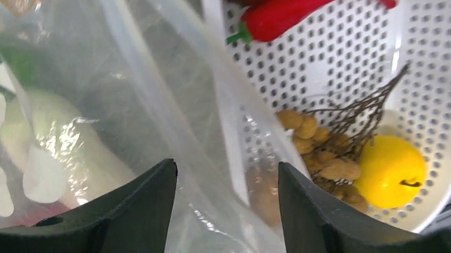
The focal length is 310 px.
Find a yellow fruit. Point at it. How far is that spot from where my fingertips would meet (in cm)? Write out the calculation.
Where the fingertips would meet: at (226, 168), depth ≈ 14.9 cm
Yellow fruit: at (393, 166), depth ≈ 30.9 cm
Ahead = object depth - fingertip depth = 30.9 - 14.9 = 16.0 cm
Right of the fingertips ≈ 16.1 cm
Down from the fingertips ≈ 1.8 cm
Distance = √(ahead² + right² + down²) = √(16.0² + 16.1² + 1.8²) = 22.8 cm
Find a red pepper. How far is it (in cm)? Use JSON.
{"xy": [268, 19], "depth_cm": 23.4}
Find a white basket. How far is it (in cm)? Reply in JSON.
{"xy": [351, 46], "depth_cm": 30.5}
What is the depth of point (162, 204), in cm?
12.3
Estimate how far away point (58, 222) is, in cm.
7.3
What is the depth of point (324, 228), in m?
0.073
